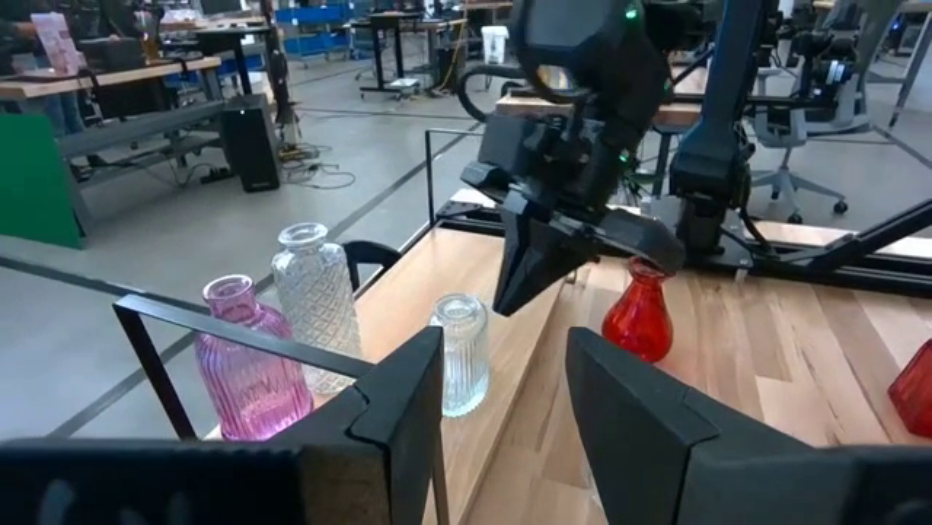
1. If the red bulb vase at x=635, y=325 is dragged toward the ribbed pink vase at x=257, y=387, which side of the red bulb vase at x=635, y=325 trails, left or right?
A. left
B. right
B
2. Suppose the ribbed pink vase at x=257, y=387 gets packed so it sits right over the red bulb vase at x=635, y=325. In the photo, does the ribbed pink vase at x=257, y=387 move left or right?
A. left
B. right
B
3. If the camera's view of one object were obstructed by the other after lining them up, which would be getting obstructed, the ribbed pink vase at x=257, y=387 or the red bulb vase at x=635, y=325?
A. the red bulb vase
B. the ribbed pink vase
A
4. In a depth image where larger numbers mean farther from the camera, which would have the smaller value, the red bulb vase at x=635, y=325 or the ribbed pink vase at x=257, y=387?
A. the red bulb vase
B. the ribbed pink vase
B
